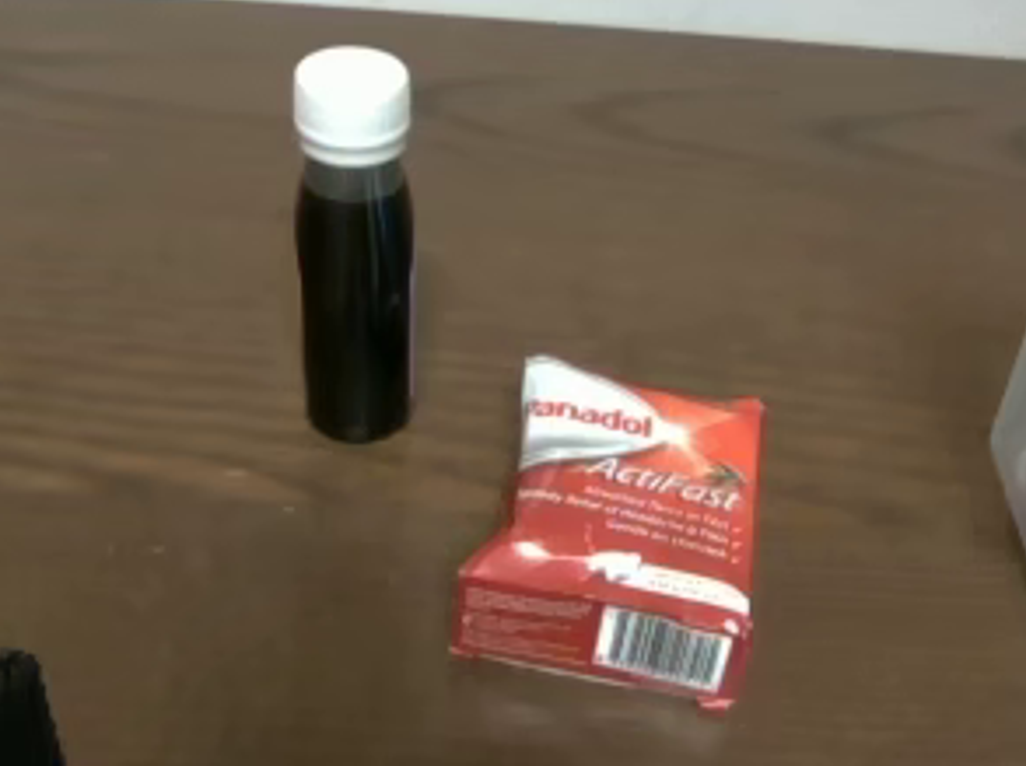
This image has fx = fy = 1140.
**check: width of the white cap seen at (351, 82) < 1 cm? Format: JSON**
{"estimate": false}

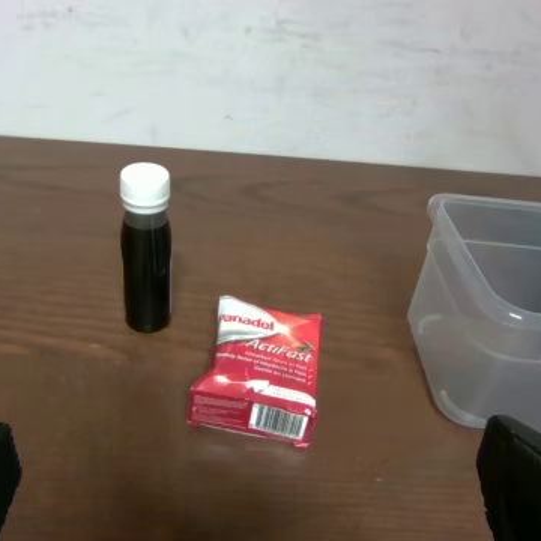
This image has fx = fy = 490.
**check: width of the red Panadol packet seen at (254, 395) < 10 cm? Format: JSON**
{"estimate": true}

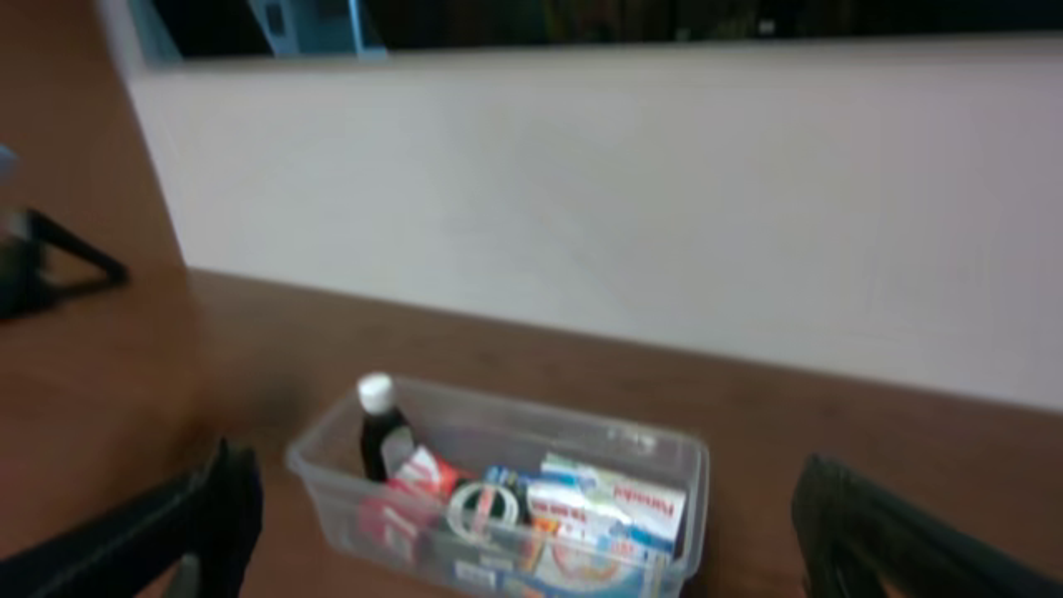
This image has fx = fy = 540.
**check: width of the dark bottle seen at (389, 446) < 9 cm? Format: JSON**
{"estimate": true}

